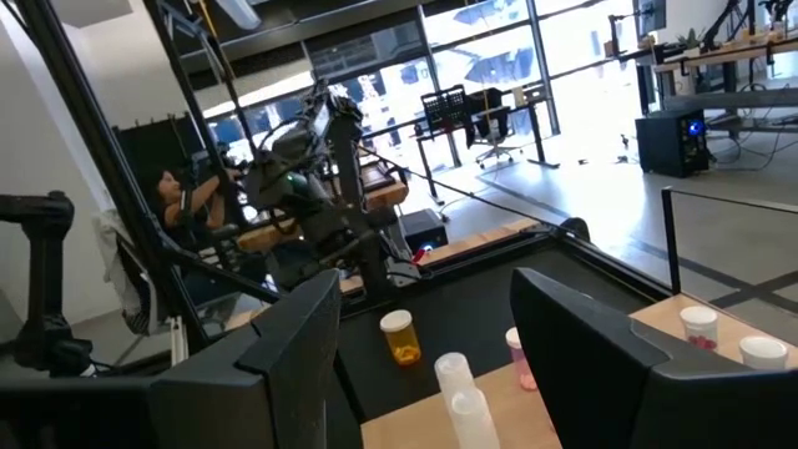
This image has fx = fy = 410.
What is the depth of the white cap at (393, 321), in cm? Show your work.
True span ≈ 4.6 cm
Edges: (380, 326), (411, 316)
Apparent span = sqrt((411 - 380)^2 + (326 - 316)^2) = 33 px
Distance from the camera = focal length * true span / apparent span = 410 * 4.6 / 33 = 57.2 cm
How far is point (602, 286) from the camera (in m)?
0.618
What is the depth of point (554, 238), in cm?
78.7
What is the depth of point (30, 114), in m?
3.140
